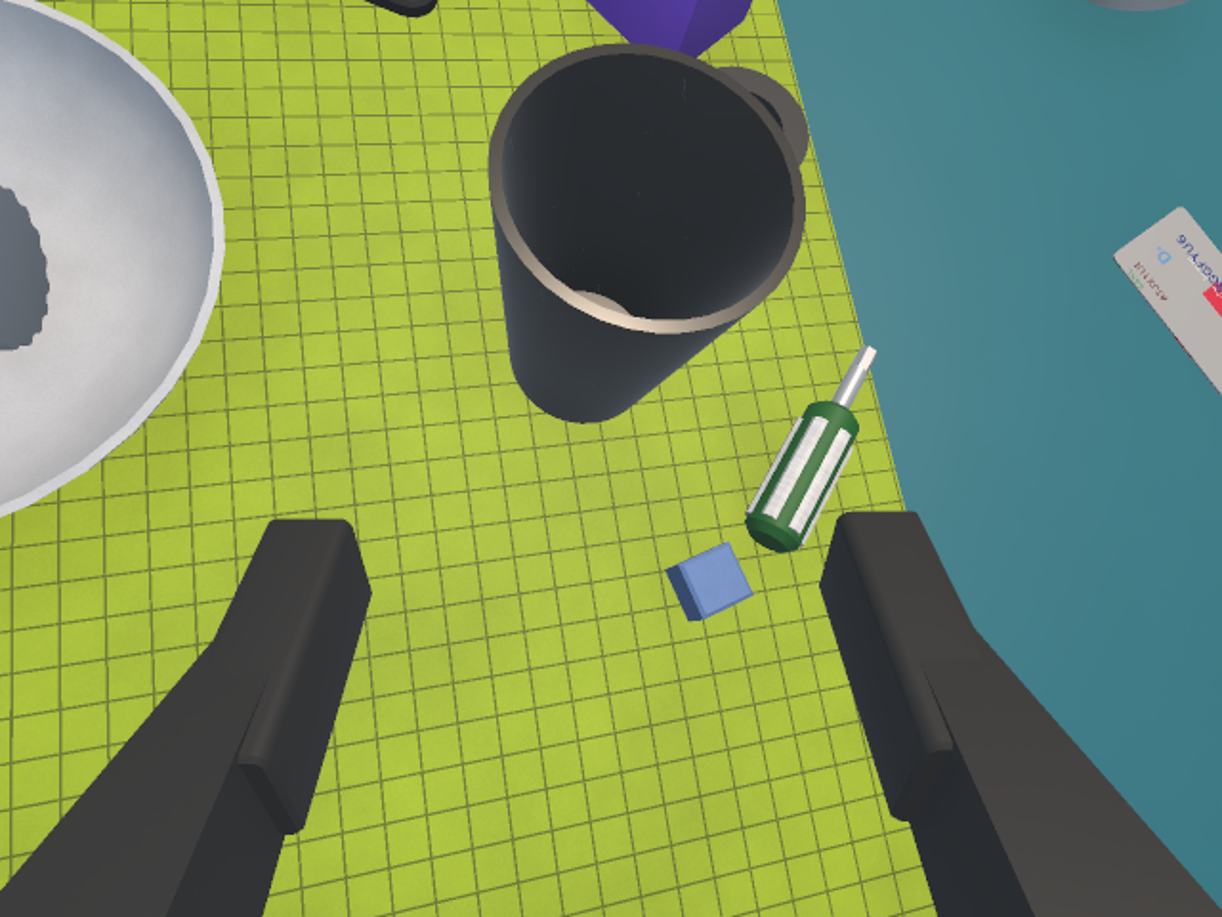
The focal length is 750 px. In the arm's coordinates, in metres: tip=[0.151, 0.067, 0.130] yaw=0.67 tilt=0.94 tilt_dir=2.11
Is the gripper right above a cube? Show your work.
Cube: at (709, 583)
Where the gripper would land if lowered straight down: (513, 612)
Error right in the picture ≈ 0.061 m
Error up in the picture ≈ 0.008 m
Picture right, in the arm's axes = (cos(yaw), sin(yaw)) = (cos(0.67), sin(0.67)) = (0.784, 0.621)
Picture up, in the arm's axes = (-sin(yaw), cos(yaw)) = (-0.621, 0.784)
Move = error right · picture right + error up · picture up = 0.061 · (0.784, 0.621) + 0.008 · (-0.621, 0.784) = (0.043, 0.044) m
Goal = tip + move = (0.151, 0.067) + (0.043, 0.044) = (0.194, 0.111) m
Length of the move = √(0.043² + 0.044²) = 0.062 m
Lined up (within 0.02 m)? 0.062 ≥ 0.02, so no
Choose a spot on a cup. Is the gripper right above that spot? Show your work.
Cup: at (632, 220)
Where the gripper would land if lowered straight down: (513, 612)
Error right in the picture ≈ 0.033 m
Error up in the picture ≈ 0.118 m
Picture right, in the arm's axes = (cos(yaw), sin(yaw)) = (cos(0.67), sin(0.67)) = (0.784, 0.621)
Picture up, in the arm's axes = (-sin(yaw), cos(yaw)) = (-0.621, 0.784)
Move = error right · picture right + error up · picture up = 0.033 · (0.784, 0.621) + 0.118 · (-0.621, 0.784) = (-0.047, 0.113) m
Goal = tip + move = (0.151, 0.067) + (-0.047, 0.113) = (0.104, 0.180) m
Length of the move = √((-0.047)² + 0.113²) = 0.122 m
Lined up (within 0.02 m)? 0.122 ≥ 0.02, so no
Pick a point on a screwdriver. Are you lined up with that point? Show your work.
Screwdriver: at (808, 467)
Where the gripper would land if lowered straight down: (513, 612)
Error right in the picture ≈ 0.098 m
Error up in the picture ≈ 0.047 m
Picture right, in the arm's axes = (cos(yaw), sin(yaw)) = (cos(0.67), sin(0.67)) = (0.784, 0.621)
Picture up, in the arm's axes = (-sin(yaw), cos(yaw)) = (-0.621, 0.784)
Move = error right · picture right + error up · picture up = 0.098 · (0.784, 0.621) + 0.047 · (-0.621, 0.784) = (0.048, 0.098) m
Goal = tip + move = (0.151, 0.067) + (0.048, 0.098) = (0.199, 0.165) m
Length of the move = √(0.048² + 0.098²) = 0.109 m
Lined up (within 0.02 m)? 0.109 ≥ 0.02, so no
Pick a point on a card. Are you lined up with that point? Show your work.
Card: at (1180, 285)
Where the gripper would land if lowered straight down: (513, 612)
Error right in the picture ≈ 0.298 m
Error up in the picture ≈ 0.143 m
Picture right, in the arm's axes = (cos(yaw), sin(yaw)) = (cos(0.67), sin(0.67)) = (0.784, 0.621)
Picture up, in the arm's axes = (-sin(yaw), cos(yaw)) = (-0.621, 0.784)
Move = error right · picture right + error up · picture up = 0.298 · (0.784, 0.621) + 0.143 · (-0.621, 0.784) = (0.145, 0.297) m
Goal = tip + move = (0.151, 0.067) + (0.145, 0.297) = (0.296, 0.364) m
Length of the move = √(0.145² + 0.297²) = 0.331 m
Lined up (within 0.02 m)? 0.331 ≥ 0.02, so no
